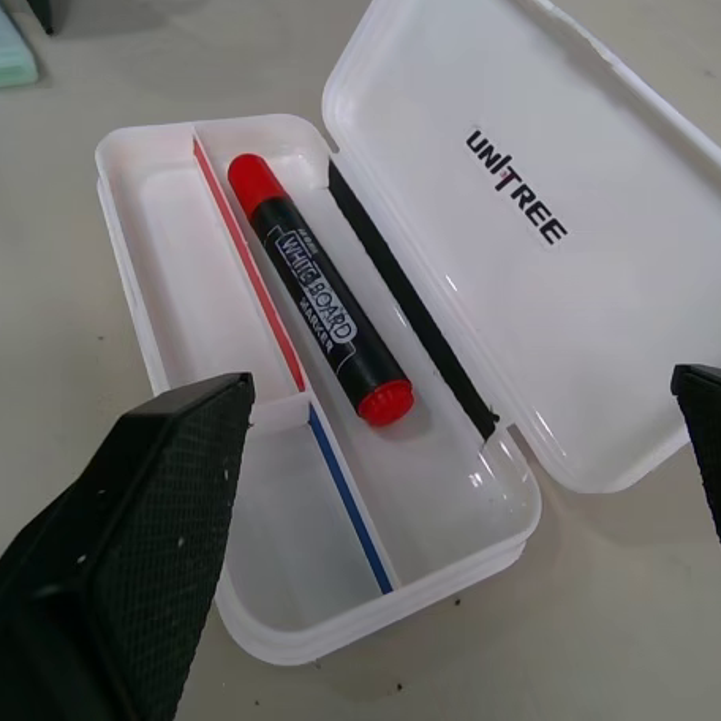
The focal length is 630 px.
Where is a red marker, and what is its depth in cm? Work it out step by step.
Position in the image: (373, 381)
Edge pixels: (296, 302), (339, 274)
Size in the image = √((339 - 296)² + (302 - 274)²) = 51 px
True size ≈ 1.6 cm
Distance = focal length · true size / size in the image = 630 · 1.6 / 51 = 19.8 cm
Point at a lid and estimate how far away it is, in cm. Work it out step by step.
Position in the image: (585, 247)
Edge pixels: (437, 321), (660, 98)
Size in the image = √((660 - 437)² + (321 - 98)²) = 315 px
True size ≈ 9.5 cm
Distance = focal length · true size / size in the image = 630 · 9.5 / 315 = 19.0 cm
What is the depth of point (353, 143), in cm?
25.3
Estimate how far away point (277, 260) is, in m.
0.213
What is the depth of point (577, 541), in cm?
17.8
